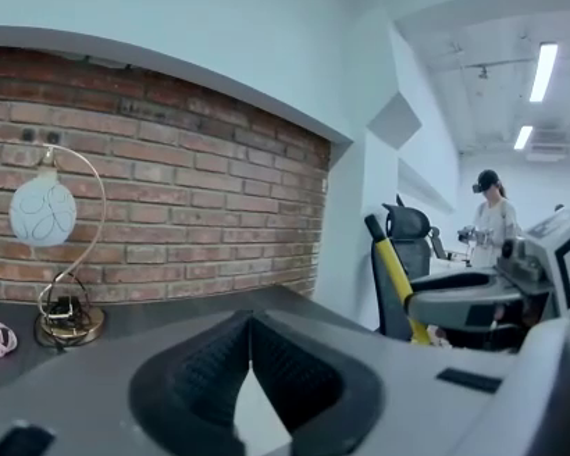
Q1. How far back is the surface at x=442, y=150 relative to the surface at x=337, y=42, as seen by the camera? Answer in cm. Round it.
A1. ~159 centimeters.

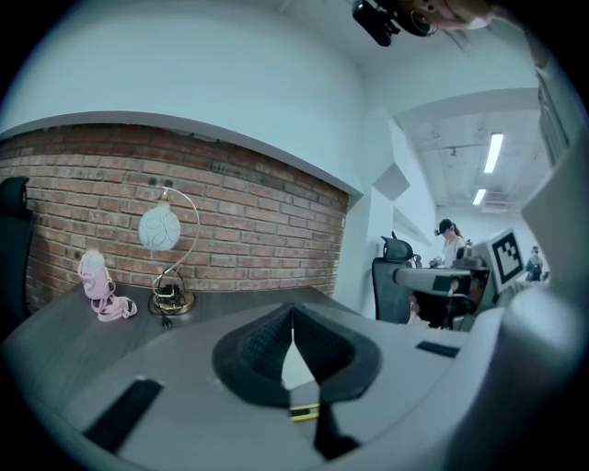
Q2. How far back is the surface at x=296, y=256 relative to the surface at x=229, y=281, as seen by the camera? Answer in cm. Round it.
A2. ~19 centimeters.

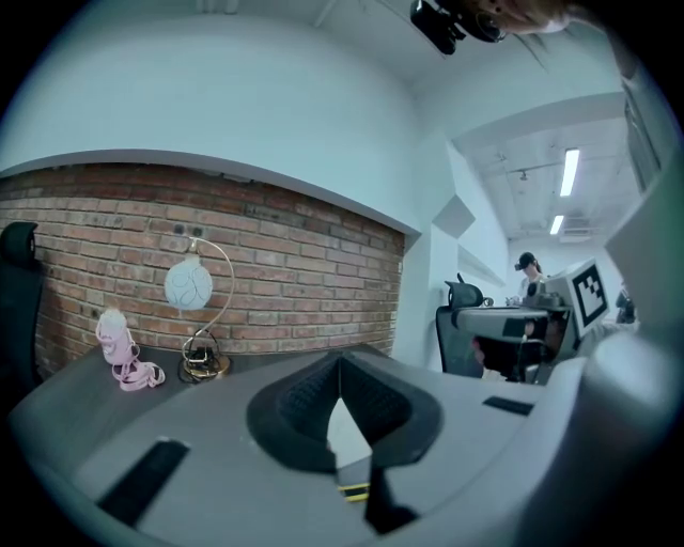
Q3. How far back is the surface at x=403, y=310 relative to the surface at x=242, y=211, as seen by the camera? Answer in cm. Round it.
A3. ~42 centimeters.

